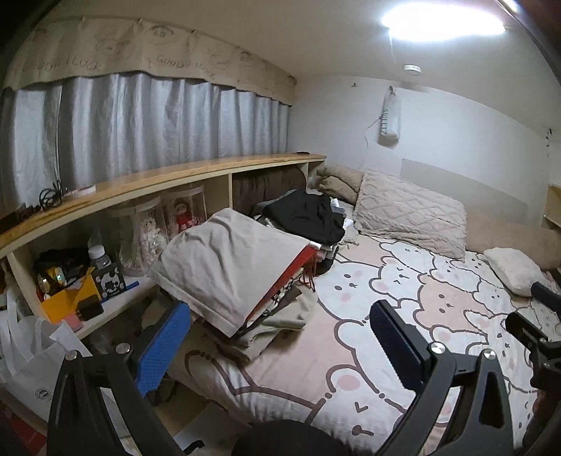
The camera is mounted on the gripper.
Q1. Tell me the distance from the camera to the spot at 277,332. (in cm) A rough figure will do. Number only.
A1. 40

Q2. Tell which is farther away: the spot at 215,104 or the spot at 222,269.
A2. spot at 215,104

Q3. Guess how far the spot at 403,209 is from the lens. (in cm) A rough figure will do. Number only.
A3. 96

Q4. The spot at 396,224 and the spot at 312,158: which is further from the camera?
A4. spot at 312,158

Q5. distance from camera to the spot at 277,88 (cm)? A rough figure will do. Number only.
A5. 120

Q6. What's the distance between the spot at 312,158 and the spot at 215,104 (cm)? A rough figure will do. Number only.
A6. 67

